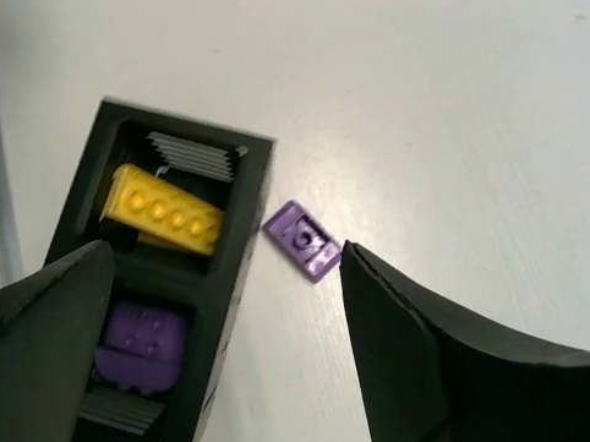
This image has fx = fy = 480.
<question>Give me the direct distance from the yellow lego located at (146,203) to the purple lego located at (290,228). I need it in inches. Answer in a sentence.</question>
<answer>The distance of the yellow lego located at (146,203) from the purple lego located at (290,228) is about 5.0 inches.</answer>
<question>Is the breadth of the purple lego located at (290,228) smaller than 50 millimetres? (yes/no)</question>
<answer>yes</answer>
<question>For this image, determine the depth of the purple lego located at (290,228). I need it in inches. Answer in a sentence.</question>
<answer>Looking through the camera, the purple lego located at (290,228) is about 15.0 inches away.</answer>
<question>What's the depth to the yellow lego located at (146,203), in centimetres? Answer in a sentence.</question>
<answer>The range from the camera to the yellow lego located at (146,203) is 30.2 centimetres.</answer>
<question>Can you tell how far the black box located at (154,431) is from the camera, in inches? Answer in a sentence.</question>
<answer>The range from the camera to the black box located at (154,431) is 10.4 inches.</answer>
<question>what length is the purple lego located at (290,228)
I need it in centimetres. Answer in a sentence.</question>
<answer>The maximum extent of the purple lego located at (290,228) is roughly 6.2 centimetres.</answer>
